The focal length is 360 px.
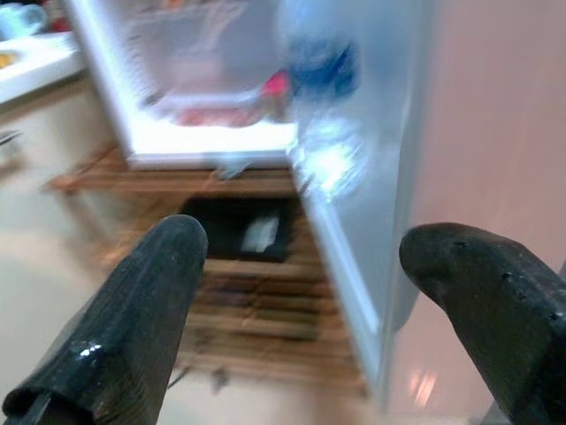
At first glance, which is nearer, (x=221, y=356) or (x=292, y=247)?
(x=292, y=247)

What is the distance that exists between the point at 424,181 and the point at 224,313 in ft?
2.691

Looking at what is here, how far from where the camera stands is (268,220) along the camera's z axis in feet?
2.275

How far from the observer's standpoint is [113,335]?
0.189ft

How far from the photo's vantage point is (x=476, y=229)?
81 millimetres

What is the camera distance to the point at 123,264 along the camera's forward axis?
0.072m

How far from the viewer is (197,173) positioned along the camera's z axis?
585 millimetres

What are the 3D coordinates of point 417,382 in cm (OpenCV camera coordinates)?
(5.2, 6.7, 13.8)

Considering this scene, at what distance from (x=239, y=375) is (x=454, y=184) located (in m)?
0.951

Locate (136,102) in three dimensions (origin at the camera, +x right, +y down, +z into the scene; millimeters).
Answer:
(-245, -178, 596)

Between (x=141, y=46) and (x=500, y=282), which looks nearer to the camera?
(x=500, y=282)

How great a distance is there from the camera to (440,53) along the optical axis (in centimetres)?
8.9

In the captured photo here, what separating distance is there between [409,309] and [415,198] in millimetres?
35

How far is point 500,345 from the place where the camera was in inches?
2.70

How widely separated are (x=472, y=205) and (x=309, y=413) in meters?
0.891

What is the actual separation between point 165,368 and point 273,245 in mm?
574

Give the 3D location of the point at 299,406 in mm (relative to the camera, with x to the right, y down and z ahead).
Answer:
(39, 479, 862)

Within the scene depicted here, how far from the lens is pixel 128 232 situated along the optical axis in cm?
79.5

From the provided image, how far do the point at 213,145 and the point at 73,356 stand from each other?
0.559 metres

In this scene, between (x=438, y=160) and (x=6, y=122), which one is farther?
(x=6, y=122)

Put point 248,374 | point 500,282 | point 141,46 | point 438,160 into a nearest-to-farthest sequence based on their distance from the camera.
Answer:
1. point 500,282
2. point 438,160
3. point 141,46
4. point 248,374

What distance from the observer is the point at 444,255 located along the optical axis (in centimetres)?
8.3

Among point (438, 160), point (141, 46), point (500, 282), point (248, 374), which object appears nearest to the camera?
point (500, 282)
